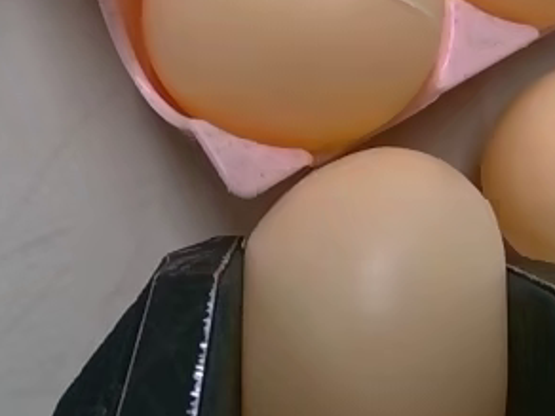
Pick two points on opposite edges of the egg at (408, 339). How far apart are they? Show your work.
Real size ≈ 3.0 cm
Opposite edges: (244, 339), (504, 339)
Apparent size = 504 - 244 = 260 px
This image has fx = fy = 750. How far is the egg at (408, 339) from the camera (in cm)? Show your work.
Distance from the camera = focal length × real size / apparent size = 750 × 3.0 / 260 = 8.7 cm
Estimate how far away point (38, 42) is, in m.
0.121
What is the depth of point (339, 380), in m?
0.080
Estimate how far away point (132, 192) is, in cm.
11.6
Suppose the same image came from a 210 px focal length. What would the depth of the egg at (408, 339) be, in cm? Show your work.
Distance from the camera = focal length × real size / apparent size = 210 × 3.0 / 260 = 2.4 cm
